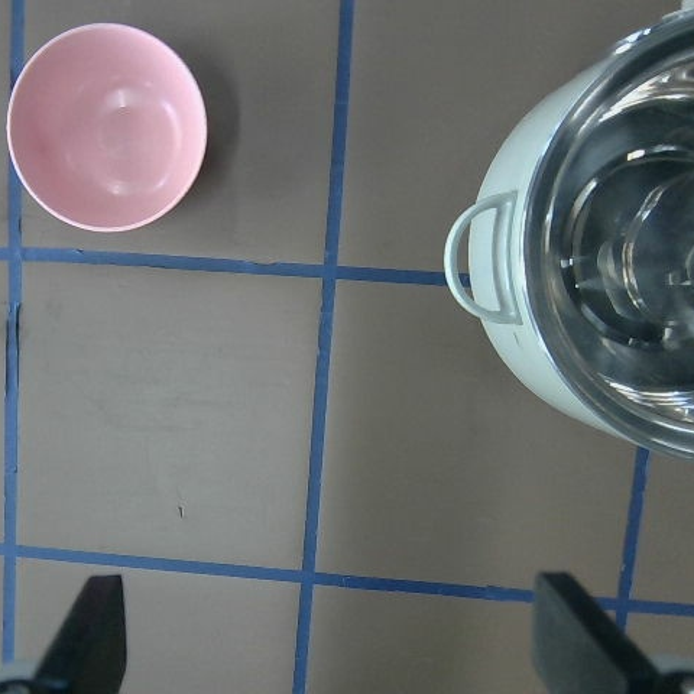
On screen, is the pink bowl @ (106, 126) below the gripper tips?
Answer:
No
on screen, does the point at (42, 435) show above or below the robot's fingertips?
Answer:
Above
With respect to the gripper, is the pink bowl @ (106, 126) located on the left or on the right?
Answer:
Left
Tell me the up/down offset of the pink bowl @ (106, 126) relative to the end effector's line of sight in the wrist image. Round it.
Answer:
18 cm up
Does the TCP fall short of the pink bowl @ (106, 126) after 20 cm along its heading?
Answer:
Yes
